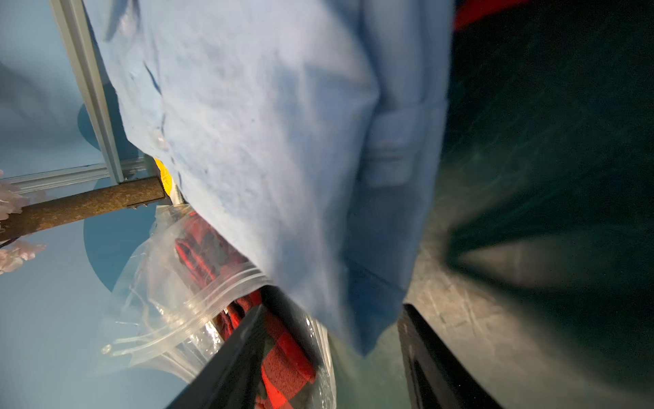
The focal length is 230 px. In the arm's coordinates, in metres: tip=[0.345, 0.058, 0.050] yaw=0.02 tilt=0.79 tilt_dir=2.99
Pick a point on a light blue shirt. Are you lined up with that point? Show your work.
Light blue shirt: pixel (265, 123)
Going straight down, the gripper lands at: (385, 276)
Offset right in the picture ≈ -0.007 m
Offset up in the picture ≈ 0.076 m
Picture right, in the arm's axes = (cos(yaw), sin(yaw)) = (cos(0.02), sin(0.02)) = (1.000, 0.020)
Picture up, in the arm's axes = (-sin(yaw), cos(yaw)) = (-0.020, 1.000)
Move = offset right · picture right + offset up · picture up = -0.007 · (1.000, 0.020) + 0.076 · (-0.020, 1.000) = (-0.009, 0.076) m
Goal = tip + move = (0.345, 0.058) + (-0.009, 0.076) = (0.336, 0.134) m
Length of the move = √((-0.009)² + 0.076²) = 0.077 m
Lined up (within 0.02 m)? 0.077 ≥ 0.02, so no
